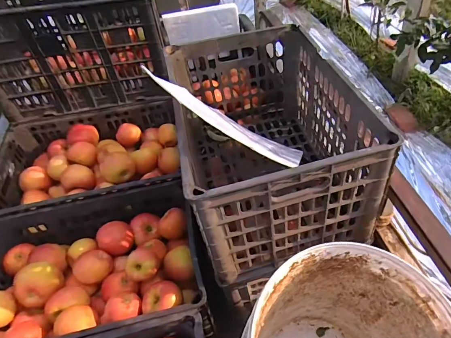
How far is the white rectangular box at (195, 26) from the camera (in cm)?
127.1
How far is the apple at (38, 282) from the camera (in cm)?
69.9
